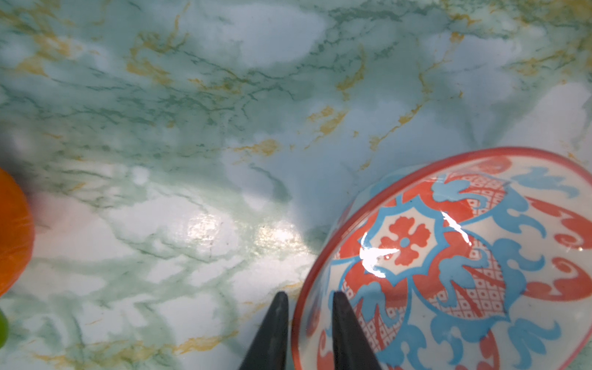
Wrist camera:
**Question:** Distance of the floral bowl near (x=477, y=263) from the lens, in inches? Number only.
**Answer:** 5.1

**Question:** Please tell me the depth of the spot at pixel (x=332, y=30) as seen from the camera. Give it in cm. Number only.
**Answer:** 10.4

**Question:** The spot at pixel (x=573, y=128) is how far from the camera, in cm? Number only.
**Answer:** 13.1

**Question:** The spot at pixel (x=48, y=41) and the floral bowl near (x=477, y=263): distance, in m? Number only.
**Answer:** 0.215

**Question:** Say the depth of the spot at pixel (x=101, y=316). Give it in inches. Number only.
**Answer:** 5.7

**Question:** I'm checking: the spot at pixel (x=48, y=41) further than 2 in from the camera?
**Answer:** yes

